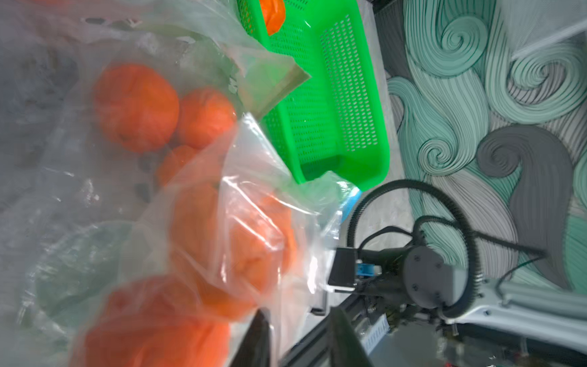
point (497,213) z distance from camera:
62.2 centimeters
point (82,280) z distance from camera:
21.9 centimeters
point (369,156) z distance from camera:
45.6 centimeters
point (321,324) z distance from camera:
40.0 centimeters
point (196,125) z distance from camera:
24.8 centimeters
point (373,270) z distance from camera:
28.2 centimeters
